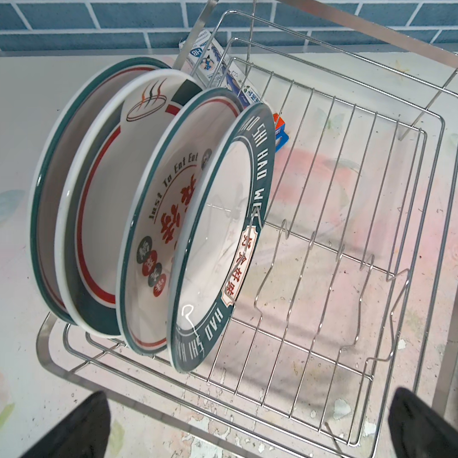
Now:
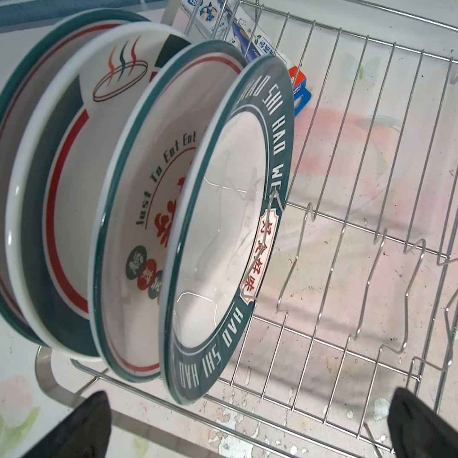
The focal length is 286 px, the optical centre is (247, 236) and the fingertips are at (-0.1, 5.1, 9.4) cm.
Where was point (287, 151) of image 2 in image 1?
[268, 178]
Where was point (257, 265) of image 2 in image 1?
[237, 274]
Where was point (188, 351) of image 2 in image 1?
[183, 333]
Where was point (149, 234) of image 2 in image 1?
[156, 229]
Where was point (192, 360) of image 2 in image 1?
[186, 340]
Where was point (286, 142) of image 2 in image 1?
[267, 171]
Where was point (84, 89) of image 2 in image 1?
[123, 112]
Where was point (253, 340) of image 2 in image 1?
[229, 343]
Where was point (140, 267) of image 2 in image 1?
[146, 254]
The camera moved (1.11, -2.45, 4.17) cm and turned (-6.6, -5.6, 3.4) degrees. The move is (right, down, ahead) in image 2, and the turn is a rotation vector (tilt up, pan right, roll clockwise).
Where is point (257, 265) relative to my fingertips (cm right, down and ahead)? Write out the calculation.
In image 1: (237, 274)
Lens distortion: small, but non-square pixels can throw off triangulation
Estimated depth ≈ 26.6 cm
Right of the camera ≈ 0.9 cm
Down from the camera ≈ 2.5 cm
From the fingertips = (right, down, depth) - fingertips = (0.9, 2.5, 26.6) - (-0.1, 5.1, 9.4) = (1.0, -2.6, 17.2) cm
If I closed now, would that point be between the fingertips? no
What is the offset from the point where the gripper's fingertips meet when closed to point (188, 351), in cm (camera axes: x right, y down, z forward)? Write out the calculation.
In image 1: (183, 333)
Lens distortion: small
With the camera's turn undone = (183, 333) rotated by (6.6, 5.6, -3.4) degrees = (218, 299)
Parallax in y = 299 - 351 = -52 px
Pixels from centre = 299 - 236 = 63 px
Depth = (focal length * move down - pixels from centre * move ahead) / parallax = (286 * (-2.45) - 63 * 4.17) / (-52) = (-700.7 - 262.71) / (-52) = -963.41 / (-52) = 18.5 cm
Right of the camera ≈ -3.8 cm
Down from the camera ≈ 6.9 cm
From the fingertips = (right, down, depth) - fingertips = (-3.8, 6.9, 18.5) - (-0.1, 5.1, 9.4) = (-3.7, 1.8, 9.1) cm
If I closed now, would that point be between the fingertips? no
